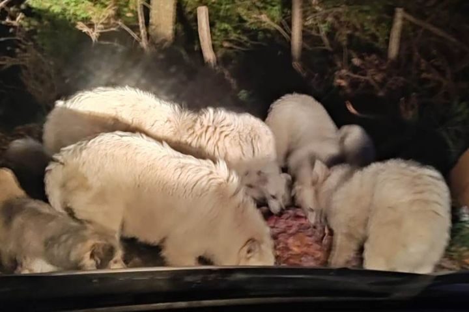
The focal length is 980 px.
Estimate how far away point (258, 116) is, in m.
4.287
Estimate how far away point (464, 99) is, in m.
4.313
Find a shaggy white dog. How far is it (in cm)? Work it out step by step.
Pixel: (178, 132)
Endpoints: (56, 103), (289, 177)
Span in the image = √((289 - 56)² + (177 - 103)²) = 244 px
True span ≈ 105.0 cm
Distance = focal length × true span / span in the image = 980 × 105.0 / 244 = 421.7 cm
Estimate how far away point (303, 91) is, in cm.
431.0
